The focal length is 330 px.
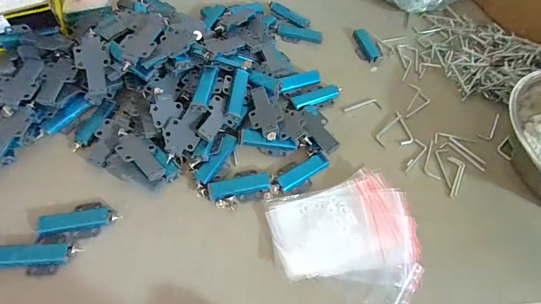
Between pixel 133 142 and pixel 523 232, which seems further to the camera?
pixel 523 232

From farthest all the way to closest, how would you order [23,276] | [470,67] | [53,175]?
[470,67]
[53,175]
[23,276]

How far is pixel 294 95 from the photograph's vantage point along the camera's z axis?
0.511 metres

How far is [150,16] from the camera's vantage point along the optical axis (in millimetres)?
473

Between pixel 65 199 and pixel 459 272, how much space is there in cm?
64.1

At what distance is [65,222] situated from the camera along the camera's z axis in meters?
0.387

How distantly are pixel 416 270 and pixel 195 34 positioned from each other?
403 mm

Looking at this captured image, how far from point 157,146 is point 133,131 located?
44mm

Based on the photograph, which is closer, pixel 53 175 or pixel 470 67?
pixel 53 175

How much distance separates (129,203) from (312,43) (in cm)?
40.0

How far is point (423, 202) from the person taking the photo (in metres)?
0.651

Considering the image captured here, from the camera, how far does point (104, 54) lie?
45.1 centimetres

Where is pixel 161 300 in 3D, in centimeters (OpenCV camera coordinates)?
(-11.6, 15.9, 35.5)

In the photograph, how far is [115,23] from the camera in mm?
478

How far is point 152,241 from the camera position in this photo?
383 mm

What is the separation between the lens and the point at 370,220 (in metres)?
0.389

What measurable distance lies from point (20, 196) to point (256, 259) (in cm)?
29.0

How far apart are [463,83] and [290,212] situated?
37.0 cm

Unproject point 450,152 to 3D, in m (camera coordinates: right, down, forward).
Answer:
(0.253, 0.001, 0.468)

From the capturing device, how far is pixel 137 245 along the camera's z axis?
0.379 m

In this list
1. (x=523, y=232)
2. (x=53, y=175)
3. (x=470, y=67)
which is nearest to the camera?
(x=53, y=175)

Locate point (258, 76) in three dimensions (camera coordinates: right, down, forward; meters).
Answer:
(-0.017, -0.111, 0.489)

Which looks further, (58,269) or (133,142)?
(133,142)
